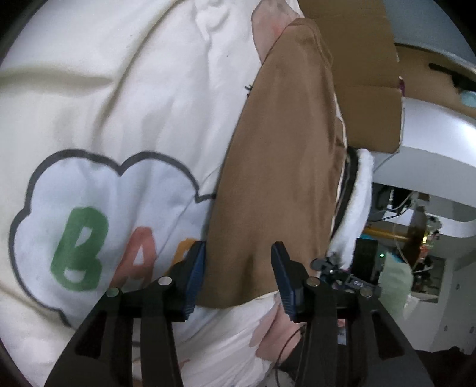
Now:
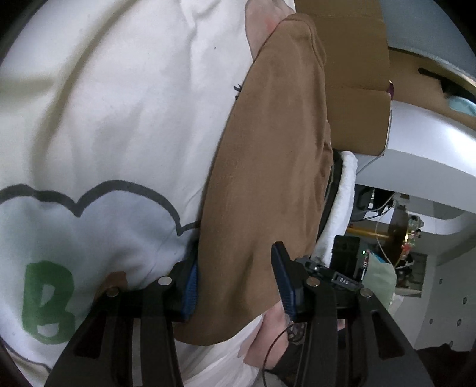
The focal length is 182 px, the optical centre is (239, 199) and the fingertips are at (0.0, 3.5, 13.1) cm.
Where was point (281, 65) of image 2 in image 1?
[286, 67]
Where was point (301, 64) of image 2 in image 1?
[306, 65]
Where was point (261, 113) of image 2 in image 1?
[271, 108]
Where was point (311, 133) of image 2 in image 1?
[321, 129]
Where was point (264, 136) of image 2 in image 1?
[274, 127]
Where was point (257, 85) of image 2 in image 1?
[265, 85]
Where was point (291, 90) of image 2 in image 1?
[297, 89]
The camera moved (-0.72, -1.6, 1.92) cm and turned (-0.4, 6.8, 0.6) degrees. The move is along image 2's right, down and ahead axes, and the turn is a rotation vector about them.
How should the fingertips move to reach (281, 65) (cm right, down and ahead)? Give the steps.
Same point in image 1: (286, 67)
Lens distortion: too large to triangulate
Estimated depth ~ 13.3 cm
Right of the camera ~ 3.9 cm
Down from the camera ~ -12.5 cm
Offset = (right, down, depth) - fingertips = (3.9, -12.5, 13.3) - (0.0, 3.5, 13.1) = (3.9, -16.0, 0.2) cm
Between the fingers? no
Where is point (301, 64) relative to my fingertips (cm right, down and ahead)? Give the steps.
Same point in image 1: (306, 65)
Lens distortion: too large to triangulate
Estimated depth ~ 15.7 cm
Right of the camera ~ 7.0 cm
Down from the camera ~ -15.5 cm
Offset = (right, down, depth) - fingertips = (7.0, -15.5, 15.7) - (0.0, 3.5, 13.1) = (7.0, -19.0, 2.6) cm
Between the fingers? no
